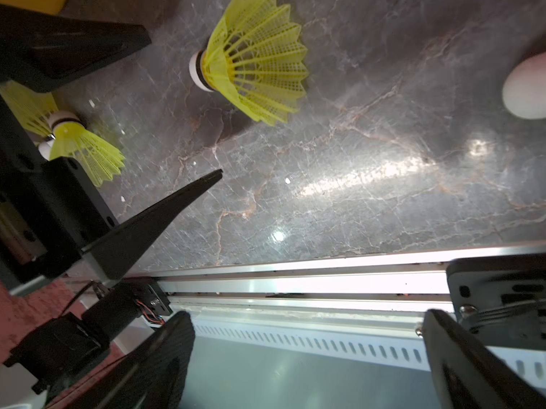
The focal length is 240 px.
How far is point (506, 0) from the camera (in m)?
0.114
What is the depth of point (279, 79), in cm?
16.9
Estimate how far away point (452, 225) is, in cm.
16.9
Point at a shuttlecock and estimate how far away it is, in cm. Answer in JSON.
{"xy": [250, 65], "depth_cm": 16.9}
